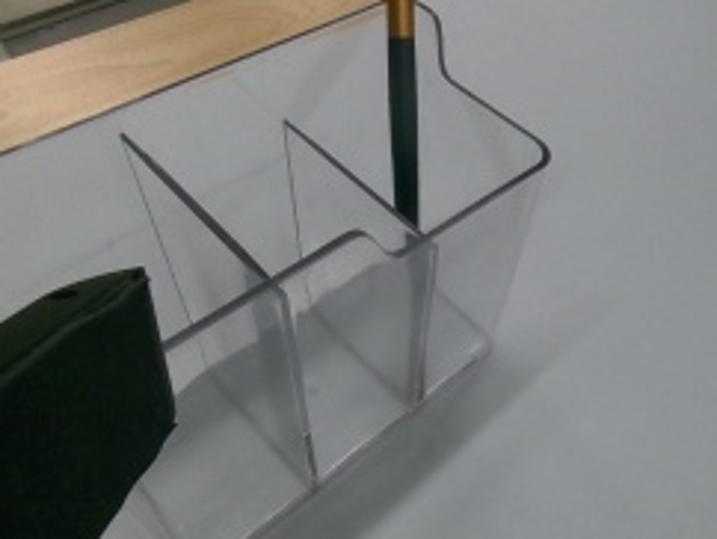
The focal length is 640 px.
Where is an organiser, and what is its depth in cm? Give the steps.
Pixel: (220, 185)
Edge pixels: (149, 99), (406, 417)
Size in the image = √((406 - 149)² + (417 - 99)²) = 409 px
Physical size ≈ 11.4 cm
Distance from the camera = focal length · physical size / size in the image = 640 · 11.4 / 409 = 17.8 cm
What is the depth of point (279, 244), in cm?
20.2
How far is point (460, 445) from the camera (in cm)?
21.1
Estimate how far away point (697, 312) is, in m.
0.253
